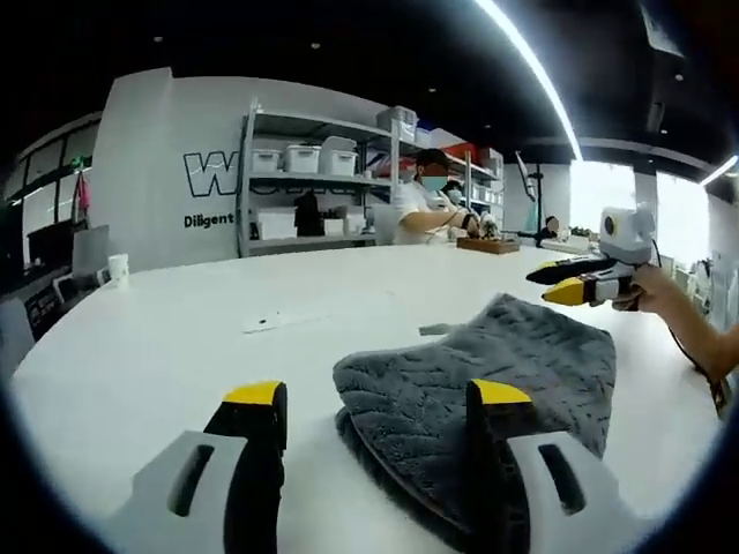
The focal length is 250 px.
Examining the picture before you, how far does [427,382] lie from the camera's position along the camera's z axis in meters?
0.145

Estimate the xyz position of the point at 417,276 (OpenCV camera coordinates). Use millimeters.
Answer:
(101, 1, 577)

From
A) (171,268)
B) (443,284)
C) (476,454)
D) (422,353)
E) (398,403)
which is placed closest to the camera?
(476,454)

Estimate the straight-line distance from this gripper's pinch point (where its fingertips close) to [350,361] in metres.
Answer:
0.029

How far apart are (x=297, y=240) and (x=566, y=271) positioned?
206.5 cm

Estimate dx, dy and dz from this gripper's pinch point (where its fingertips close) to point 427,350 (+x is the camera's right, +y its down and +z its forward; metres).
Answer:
(0.044, 0.007, 0.058)

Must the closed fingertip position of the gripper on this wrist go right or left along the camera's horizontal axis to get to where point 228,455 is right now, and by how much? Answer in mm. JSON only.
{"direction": "left", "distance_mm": 41}

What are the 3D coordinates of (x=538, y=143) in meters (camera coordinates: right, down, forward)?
(3.308, -2.667, 3.624)

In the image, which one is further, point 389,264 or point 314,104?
point 314,104

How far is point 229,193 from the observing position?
2.039 m

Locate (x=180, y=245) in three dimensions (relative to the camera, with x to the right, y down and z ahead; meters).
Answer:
(-1.849, -0.293, 1.806)

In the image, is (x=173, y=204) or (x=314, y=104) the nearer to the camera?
(x=173, y=204)

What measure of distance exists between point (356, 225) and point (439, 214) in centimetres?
154.1

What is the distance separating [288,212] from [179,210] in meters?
1.118

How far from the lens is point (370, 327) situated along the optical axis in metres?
0.306

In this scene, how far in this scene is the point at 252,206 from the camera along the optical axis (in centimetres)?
219.6

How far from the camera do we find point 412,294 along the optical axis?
17.23 inches

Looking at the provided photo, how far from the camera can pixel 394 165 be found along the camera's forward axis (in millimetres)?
2410

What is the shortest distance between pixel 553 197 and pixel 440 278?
215.77 inches

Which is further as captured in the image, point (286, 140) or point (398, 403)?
point (286, 140)

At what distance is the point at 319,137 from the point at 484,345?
2.826 metres

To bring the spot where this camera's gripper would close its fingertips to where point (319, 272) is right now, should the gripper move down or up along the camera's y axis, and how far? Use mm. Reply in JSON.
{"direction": "up", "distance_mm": 58}

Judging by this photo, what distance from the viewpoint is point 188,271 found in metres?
0.569

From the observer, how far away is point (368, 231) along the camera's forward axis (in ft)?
8.665

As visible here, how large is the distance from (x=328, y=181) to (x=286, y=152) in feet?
2.090

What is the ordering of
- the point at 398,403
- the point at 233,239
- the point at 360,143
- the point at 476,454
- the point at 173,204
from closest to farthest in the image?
the point at 476,454 < the point at 398,403 < the point at 173,204 < the point at 233,239 < the point at 360,143

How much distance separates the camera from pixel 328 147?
2035mm
